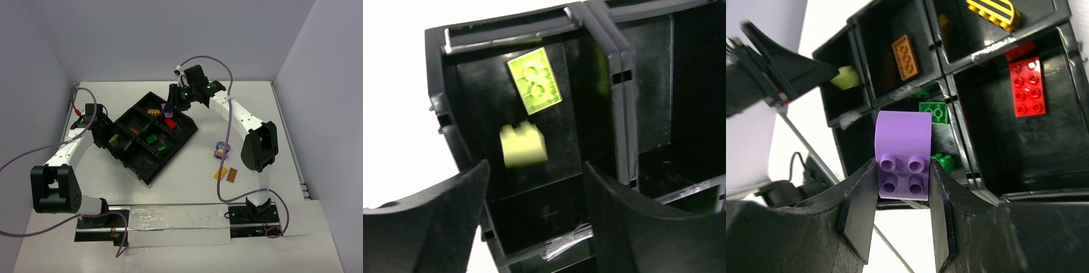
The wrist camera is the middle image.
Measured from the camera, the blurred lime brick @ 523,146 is 16.7 cm away.
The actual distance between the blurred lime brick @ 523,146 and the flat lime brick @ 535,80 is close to 5.7 cm.
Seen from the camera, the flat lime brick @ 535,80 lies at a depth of 18.5 cm.
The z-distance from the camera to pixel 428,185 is 22.2 cm.
